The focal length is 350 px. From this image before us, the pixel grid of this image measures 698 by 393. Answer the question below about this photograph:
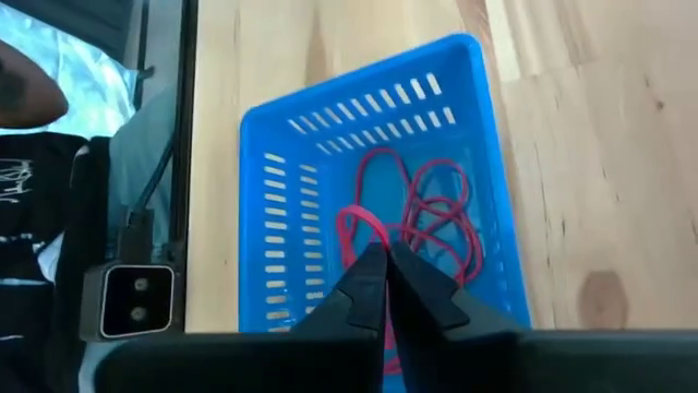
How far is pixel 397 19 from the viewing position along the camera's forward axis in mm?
210

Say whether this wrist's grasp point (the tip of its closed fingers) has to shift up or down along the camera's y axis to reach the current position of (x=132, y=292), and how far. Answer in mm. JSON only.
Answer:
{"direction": "down", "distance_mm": 42}

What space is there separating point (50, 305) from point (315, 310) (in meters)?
0.526

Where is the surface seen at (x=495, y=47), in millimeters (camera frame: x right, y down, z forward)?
(71, -76, 180)

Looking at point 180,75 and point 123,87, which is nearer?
point 180,75

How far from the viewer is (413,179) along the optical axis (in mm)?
183

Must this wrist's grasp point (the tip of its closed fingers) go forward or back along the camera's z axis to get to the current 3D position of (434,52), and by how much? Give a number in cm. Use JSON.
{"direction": "forward", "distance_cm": 2.2}

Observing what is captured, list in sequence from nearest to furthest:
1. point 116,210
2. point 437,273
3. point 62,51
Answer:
point 437,273 → point 116,210 → point 62,51

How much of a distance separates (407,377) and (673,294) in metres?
0.119

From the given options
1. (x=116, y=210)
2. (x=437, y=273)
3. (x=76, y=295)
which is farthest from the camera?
(x=116, y=210)

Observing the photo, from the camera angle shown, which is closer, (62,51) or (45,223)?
(45,223)

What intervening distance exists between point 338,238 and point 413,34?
12.4 cm

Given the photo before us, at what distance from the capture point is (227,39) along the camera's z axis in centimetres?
28.3

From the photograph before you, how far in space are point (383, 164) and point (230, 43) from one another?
17.6cm

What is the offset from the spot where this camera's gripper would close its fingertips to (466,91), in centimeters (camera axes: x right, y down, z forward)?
(3.3, -6.0, 2.9)

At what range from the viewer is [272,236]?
6.73 inches

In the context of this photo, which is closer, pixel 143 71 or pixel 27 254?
pixel 27 254

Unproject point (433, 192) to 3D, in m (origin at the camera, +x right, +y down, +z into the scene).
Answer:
(0.039, -0.002, 0.179)

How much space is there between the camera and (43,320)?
16.59 inches

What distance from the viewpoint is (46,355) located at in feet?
1.368

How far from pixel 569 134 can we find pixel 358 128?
97mm

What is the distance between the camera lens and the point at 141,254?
239mm

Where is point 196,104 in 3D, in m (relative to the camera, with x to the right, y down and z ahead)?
(-0.129, -0.075, 0.286)

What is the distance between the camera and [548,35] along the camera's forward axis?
0.169 m

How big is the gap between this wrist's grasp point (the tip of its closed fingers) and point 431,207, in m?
0.075

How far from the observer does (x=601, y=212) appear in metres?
0.147

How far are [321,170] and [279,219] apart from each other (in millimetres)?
44
